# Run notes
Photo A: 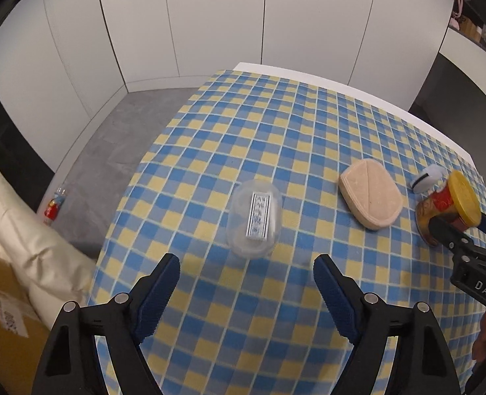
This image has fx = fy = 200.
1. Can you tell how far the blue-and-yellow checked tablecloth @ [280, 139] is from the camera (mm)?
194 millimeters
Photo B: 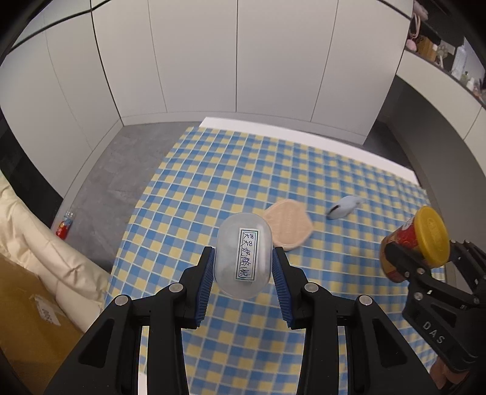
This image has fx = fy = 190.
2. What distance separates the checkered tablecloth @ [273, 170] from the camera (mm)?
295 millimeters
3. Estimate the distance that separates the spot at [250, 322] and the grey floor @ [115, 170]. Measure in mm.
1107 millimeters
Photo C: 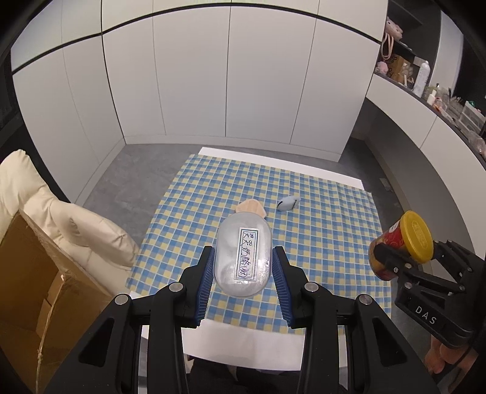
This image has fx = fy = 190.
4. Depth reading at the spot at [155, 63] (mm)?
833 millimeters
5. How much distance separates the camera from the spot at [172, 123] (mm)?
1204 millimeters
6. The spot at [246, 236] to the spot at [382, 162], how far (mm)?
1925 millimeters
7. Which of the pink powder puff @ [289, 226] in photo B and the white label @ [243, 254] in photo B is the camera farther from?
The pink powder puff
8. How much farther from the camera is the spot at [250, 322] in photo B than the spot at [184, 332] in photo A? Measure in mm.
68 millimeters
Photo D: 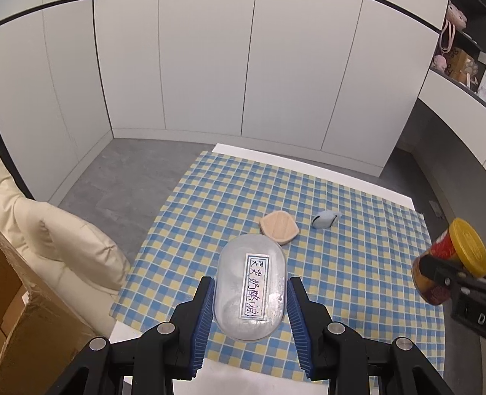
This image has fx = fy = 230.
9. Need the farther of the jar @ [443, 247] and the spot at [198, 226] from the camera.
The spot at [198, 226]
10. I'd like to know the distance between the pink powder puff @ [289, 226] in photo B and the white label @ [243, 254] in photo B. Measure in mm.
124 millimeters
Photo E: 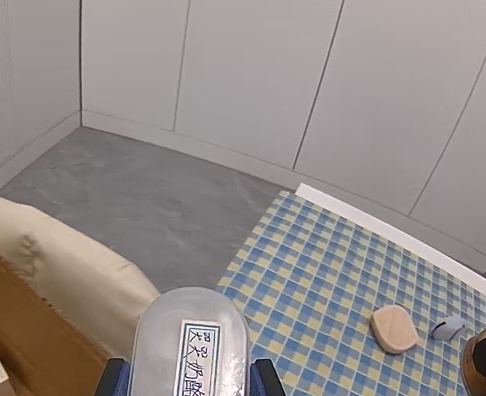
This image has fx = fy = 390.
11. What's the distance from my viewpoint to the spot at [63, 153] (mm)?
1376 millimeters
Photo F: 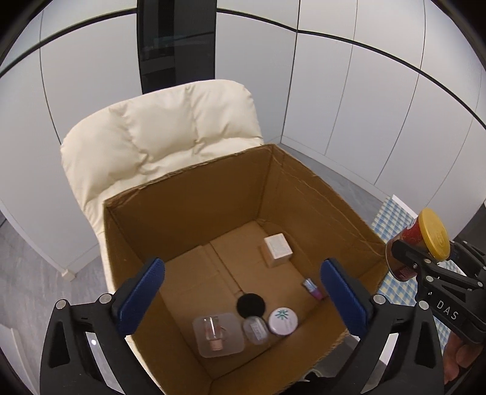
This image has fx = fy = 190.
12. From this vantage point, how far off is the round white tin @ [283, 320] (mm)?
291 millimeters
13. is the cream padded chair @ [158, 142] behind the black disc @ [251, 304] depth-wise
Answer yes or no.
Yes
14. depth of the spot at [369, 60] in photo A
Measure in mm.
676 millimeters
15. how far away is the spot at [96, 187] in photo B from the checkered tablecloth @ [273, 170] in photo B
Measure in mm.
1053 millimeters
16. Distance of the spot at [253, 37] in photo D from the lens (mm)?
917 millimeters
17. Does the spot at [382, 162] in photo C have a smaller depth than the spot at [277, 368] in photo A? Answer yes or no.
No
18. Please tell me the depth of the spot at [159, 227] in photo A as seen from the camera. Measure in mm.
147 millimeters
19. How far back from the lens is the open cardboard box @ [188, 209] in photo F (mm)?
304 millimeters
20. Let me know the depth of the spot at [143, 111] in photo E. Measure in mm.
1449 millimeters
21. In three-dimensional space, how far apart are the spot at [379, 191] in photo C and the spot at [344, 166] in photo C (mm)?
365 millimeters
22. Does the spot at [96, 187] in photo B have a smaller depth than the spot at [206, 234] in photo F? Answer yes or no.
No
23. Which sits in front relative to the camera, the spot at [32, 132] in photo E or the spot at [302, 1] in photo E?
The spot at [302, 1] in photo E
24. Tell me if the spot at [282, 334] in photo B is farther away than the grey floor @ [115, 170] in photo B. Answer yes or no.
No
